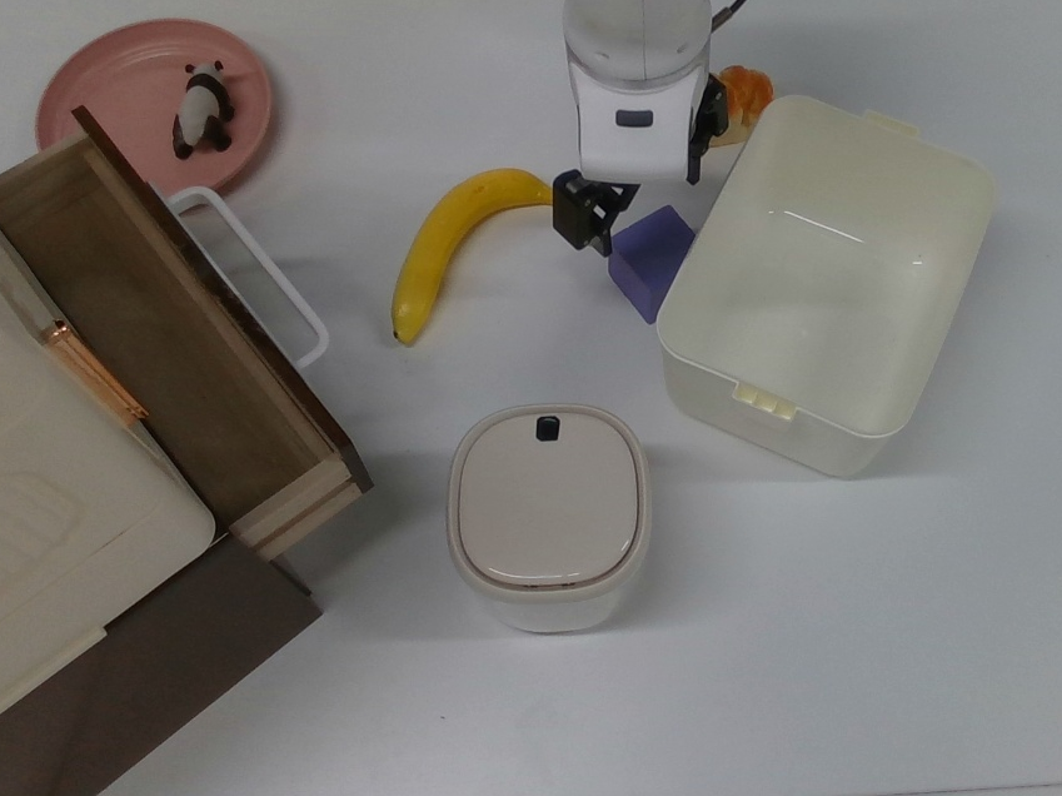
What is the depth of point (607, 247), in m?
0.825
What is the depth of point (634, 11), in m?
0.582
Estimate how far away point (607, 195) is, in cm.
78.2
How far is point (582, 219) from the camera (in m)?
0.761
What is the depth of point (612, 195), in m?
0.786
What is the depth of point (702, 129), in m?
0.820
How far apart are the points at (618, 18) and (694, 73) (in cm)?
7.6
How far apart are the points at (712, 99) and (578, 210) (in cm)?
12.5
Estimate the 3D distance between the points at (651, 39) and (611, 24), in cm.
2.6
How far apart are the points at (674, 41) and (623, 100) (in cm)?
4.7
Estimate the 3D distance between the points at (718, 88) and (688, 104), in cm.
13.5
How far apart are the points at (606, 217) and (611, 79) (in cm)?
15.9
